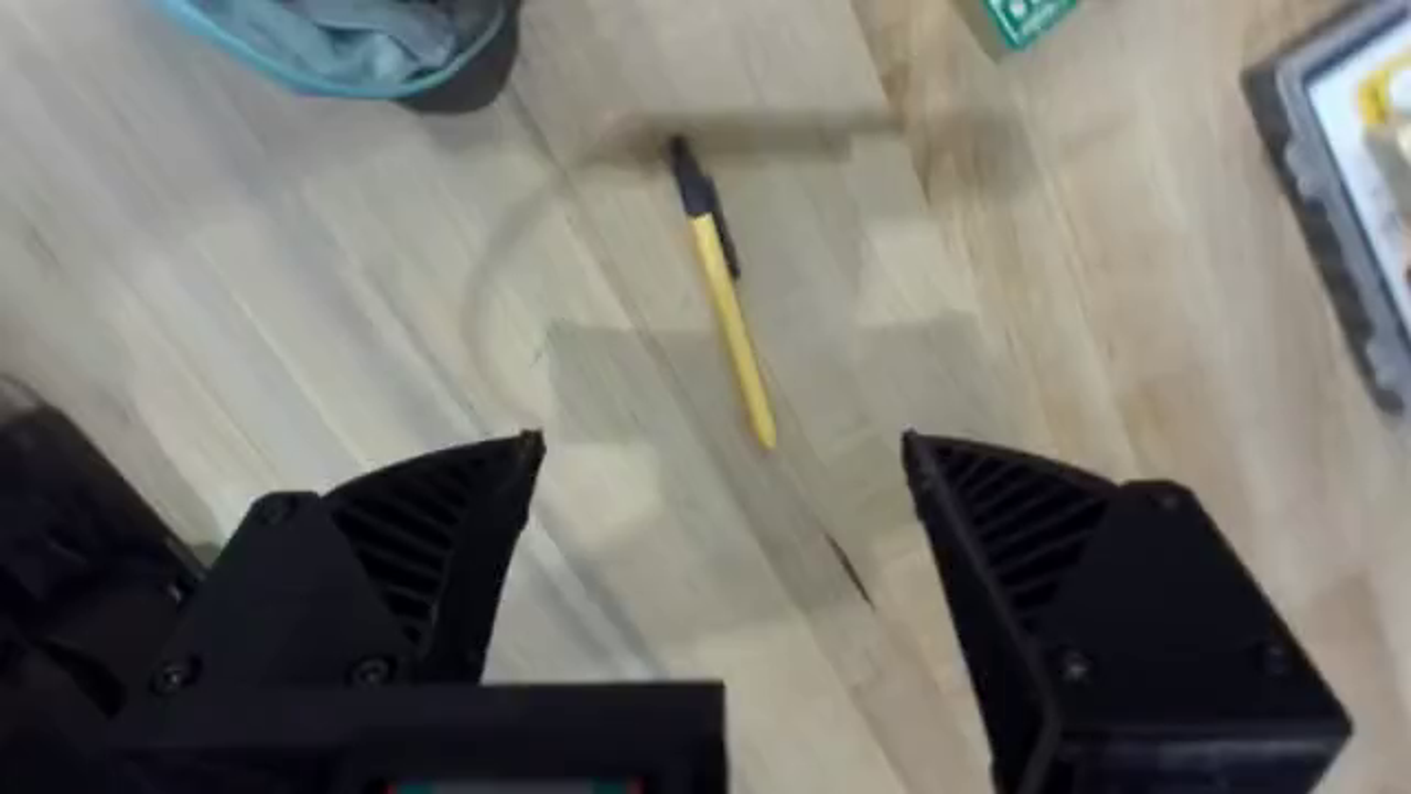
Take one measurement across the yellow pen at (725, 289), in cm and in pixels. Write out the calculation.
True size ≈ 14.4 cm
Opposite edges: (682, 138), (772, 449)
Size in the image = √((772 - 682)² + (449 - 138)²) = 324 px
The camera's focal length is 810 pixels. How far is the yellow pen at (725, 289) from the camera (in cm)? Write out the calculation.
Distance = focal length · true size / size in the image = 810 · 14.4 / 324 = 36.0 cm
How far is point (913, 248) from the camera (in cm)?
35.2
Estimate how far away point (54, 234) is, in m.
0.331
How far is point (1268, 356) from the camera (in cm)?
37.9
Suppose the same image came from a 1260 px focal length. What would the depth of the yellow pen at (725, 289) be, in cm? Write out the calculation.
Distance = focal length · true size / size in the image = 1260 · 14.4 / 324 = 56.0 cm
